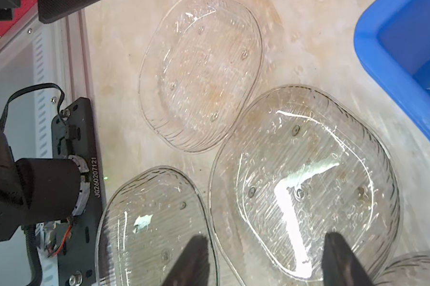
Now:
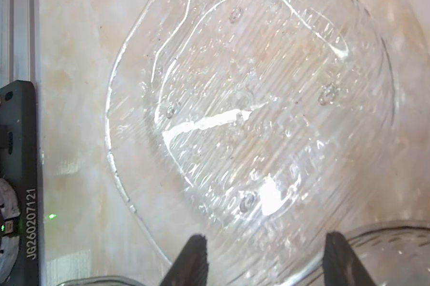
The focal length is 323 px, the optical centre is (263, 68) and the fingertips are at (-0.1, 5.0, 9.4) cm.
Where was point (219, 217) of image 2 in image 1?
[202, 128]
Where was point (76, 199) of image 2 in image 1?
[123, 152]
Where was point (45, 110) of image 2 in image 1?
[99, 111]
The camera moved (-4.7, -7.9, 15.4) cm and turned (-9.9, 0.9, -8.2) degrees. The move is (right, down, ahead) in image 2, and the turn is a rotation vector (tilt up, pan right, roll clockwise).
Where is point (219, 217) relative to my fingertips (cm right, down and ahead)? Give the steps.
Same point in image 1: (202, 128)
Lens distortion: small
With the camera's turn undone = (202, 128) rotated by (9.9, -0.9, 8.2) degrees = (194, 62)
Parallax in y = 62 − 217 = -155 px
Pixels from centre = 62 − 68 = -6 px
Depth = (focal length × move down − pixels from centre × move ahead) ÷ parallax = (323 × (-7.9) − (-6) × 15.4) ÷ (-155) = (-2551.7 − (-92.4)) ÷ (-155) = -2459.3 ÷ (-155) = 15.9 cm
Right of the camera ≈ -2.2 cm
Down from the camera ≈ 6.9 cm
From the fingertips = (right, down, depth) − fingertips = (-2.2, 6.9, 15.9) − (-0.1, 5.0, 9.4) = (-2.1, 1.9, 6.5) cm
Would closing now pinch that exact spot? no
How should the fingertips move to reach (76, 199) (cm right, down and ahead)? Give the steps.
Same point in image 1: (123, 152)
Lens distortion: small
With the camera's turn undone = (123, 152) rotated by (9.9, -0.9, 8.2) degrees = (114, 74)
Parallax in y = 74 − 199 = -125 px
Pixels from centre = 74 − 68 = 6 px
Depth = (focal length × move down − pixels from centre × move ahead) ÷ parallax = (323 × (-7.9) − 6 × 15.4) ÷ (-125) = (-2551.7 − 92.4) ÷ (-125) = -2644.1 ÷ (-125) = 21.2 cm
Right of the camera ≈ -12.4 cm
Down from the camera ≈ 8.1 cm
From the fingertips = (right, down, depth) − fingertips = (-12.4, 8.1, 21.2) − (-0.1, 5.0, 9.4) = (-12.3, 3.1, 11.8) cm
Would closing now pinch that exact spot? no
